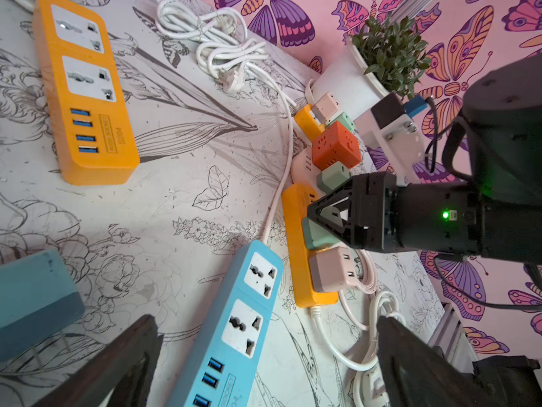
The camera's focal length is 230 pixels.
**Question:** Depth to the spot at (x=331, y=98), please. Answer in a sentence.
**Answer:** From where the picture was taken, the spot at (x=331, y=98) is about 44.5 cm away.

**Question:** Which one's further back, the pink plug at (x=331, y=270) or the loose blue adapter at (x=22, y=303)? Answer in a sentence.
**Answer:** Depth comparison of the pink plug at (x=331, y=270) and the loose blue adapter at (x=22, y=303): the farther is the pink plug.

**Question:** How far off is the spot at (x=193, y=116) from whoever took this picture? Answer in a sentence.
**Answer:** In camera coordinates, the spot at (x=193, y=116) has a depth of 30.0 cm.

